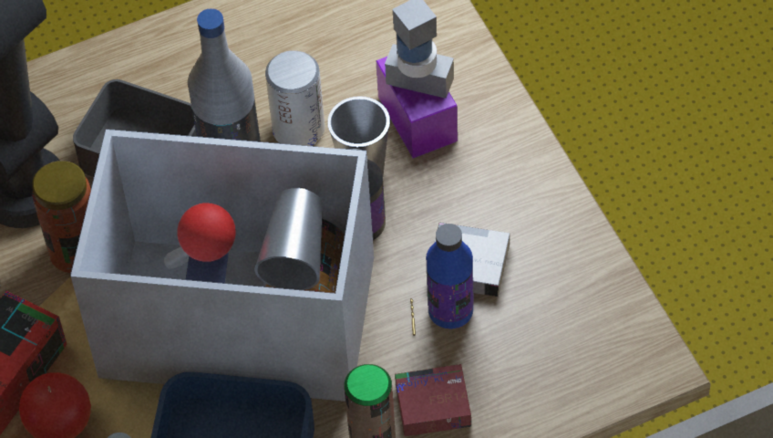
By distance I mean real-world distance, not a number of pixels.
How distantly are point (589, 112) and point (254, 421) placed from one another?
1533 mm

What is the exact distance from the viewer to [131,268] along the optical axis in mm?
2841

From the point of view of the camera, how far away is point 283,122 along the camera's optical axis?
289.1 cm

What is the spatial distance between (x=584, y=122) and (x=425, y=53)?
130.7 centimetres

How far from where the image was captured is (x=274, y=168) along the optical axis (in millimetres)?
2696

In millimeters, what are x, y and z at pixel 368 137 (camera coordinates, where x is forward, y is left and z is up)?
(2891, 22, 100)

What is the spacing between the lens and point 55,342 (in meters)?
2.754

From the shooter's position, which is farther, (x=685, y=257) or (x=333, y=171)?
(x=685, y=257)

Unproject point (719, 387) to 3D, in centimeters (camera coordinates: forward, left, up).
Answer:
(378.6, -53.5, -27.0)

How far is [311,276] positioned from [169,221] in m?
0.244

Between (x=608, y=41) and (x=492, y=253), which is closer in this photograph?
(x=492, y=253)

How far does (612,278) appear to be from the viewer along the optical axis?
110.73 inches

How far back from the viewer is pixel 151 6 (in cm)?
427.2

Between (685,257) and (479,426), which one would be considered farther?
(685,257)

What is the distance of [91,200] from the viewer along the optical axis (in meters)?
2.634

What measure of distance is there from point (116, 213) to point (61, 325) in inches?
5.76

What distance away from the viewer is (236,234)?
2.821 meters
